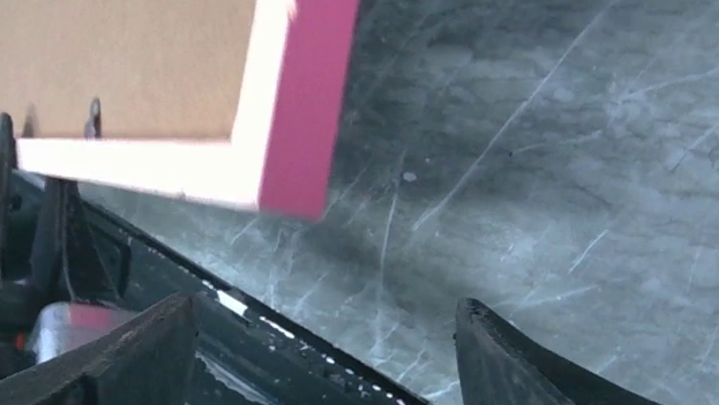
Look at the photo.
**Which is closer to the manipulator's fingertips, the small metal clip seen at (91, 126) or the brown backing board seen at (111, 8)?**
The small metal clip

